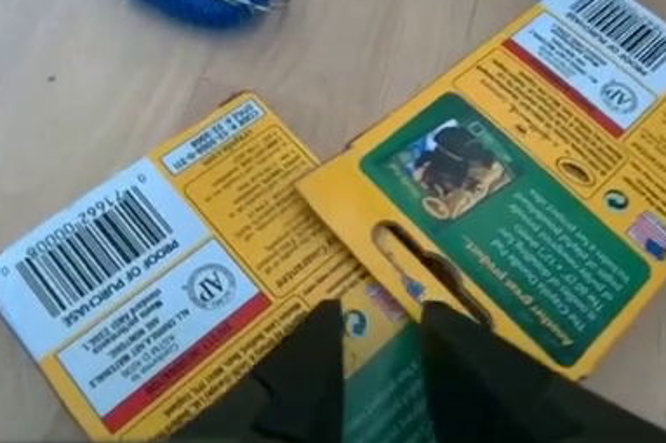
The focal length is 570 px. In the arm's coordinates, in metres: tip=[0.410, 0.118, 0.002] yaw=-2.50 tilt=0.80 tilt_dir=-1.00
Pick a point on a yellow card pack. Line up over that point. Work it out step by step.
Yellow card pack: pixel (385, 416)
Spot straight below the gripper: (387, 329)
Error right in the picture ≈ -0.001 m
Error up in the picture ≈ -0.016 m
Picture right, in the arm's axes = (cos(yaw), sin(yaw)) = (cos(-2.50), sin(-2.50)) = (-0.801, -0.598)
Picture up, in the arm's axes = (-sin(yaw), cos(yaw)) = (0.598, -0.801)
Move = error right × picture right + error up × picture up = -0.001 × (-0.801, -0.598) + (-0.016) × (0.598, -0.801) = (-0.009, 0.013) m
New position = tip + move = (0.410, 0.118) + (-0.009, 0.013) = (0.401, 0.131) m
Distance to move = √((-0.009)² + 0.013²) = 0.016 m
Already lined up (within 0.02 m)? 0.016 < 0.02, so yes
